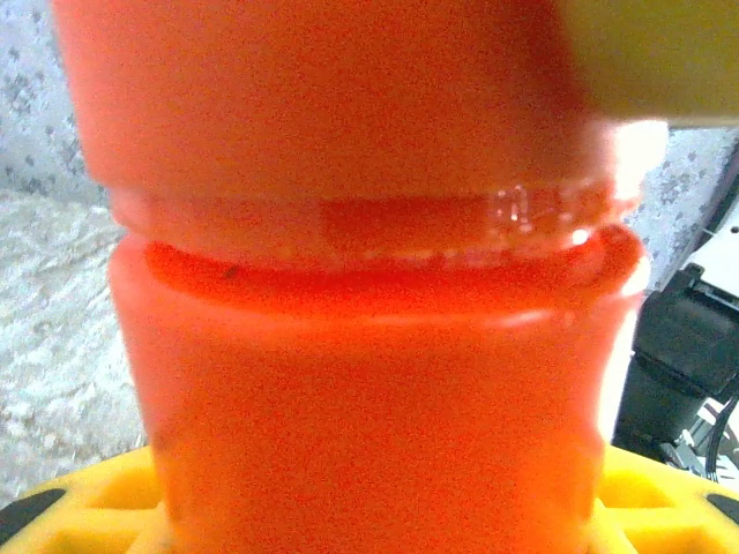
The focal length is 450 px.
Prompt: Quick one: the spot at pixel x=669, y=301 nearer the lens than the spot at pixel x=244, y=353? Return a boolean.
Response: false

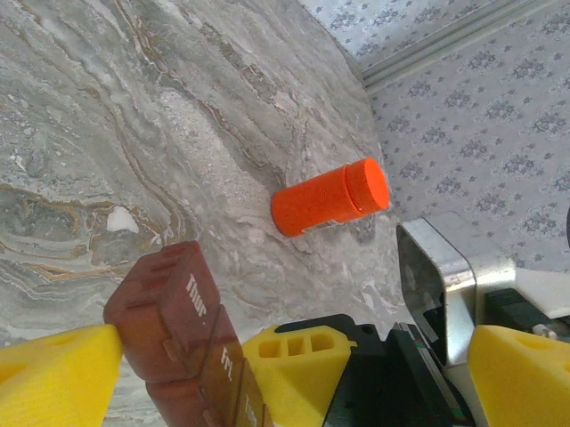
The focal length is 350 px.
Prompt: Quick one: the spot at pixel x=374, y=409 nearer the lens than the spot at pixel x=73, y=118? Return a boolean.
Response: true

